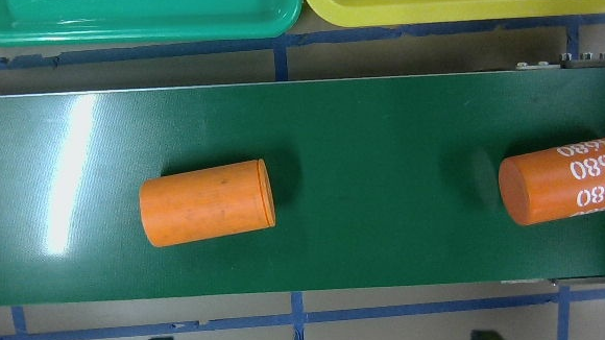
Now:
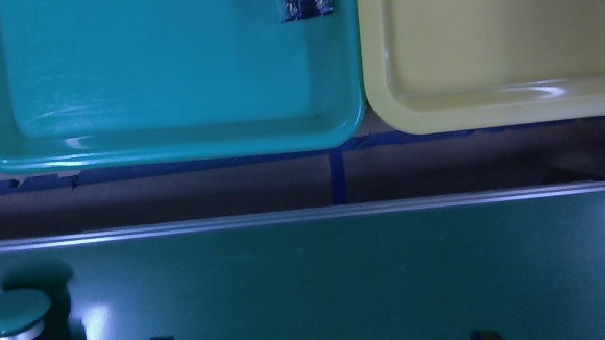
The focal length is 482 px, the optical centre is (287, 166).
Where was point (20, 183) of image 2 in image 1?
[10, 60]
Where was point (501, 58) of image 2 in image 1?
out of view
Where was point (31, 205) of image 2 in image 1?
[19, 80]
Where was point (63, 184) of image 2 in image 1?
[46, 63]
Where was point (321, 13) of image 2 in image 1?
out of view
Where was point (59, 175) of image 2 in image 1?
[43, 55]
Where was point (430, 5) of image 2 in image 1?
out of view
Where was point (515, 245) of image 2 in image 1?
[416, 116]
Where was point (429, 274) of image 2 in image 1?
[341, 137]
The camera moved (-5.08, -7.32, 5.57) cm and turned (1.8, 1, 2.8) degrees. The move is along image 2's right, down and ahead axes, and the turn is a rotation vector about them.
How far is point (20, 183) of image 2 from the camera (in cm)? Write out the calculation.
Match in image 1: (10, 60)
Lens distortion: small
With the camera's turn undone = (10, 60) rotated by (-1.8, -1, -2.8) degrees = (-4, 89)
Disparity in y = 89 - 183 = -94 px
Pixels from centre = 89 - 166 = -77 px
Depth = (focal length · move down - pixels from centre · move ahead) / disparity = (482 · (-7.32) - (-77) · 5.57) / (-94) = (-3528.24 - (-428.89)) / (-94) = -3099.35 / (-94) = 33.0 cm
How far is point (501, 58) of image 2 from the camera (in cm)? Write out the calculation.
Match in image 1: out of view, so can't triangulate
Depth by eye ≈ 32.9 cm
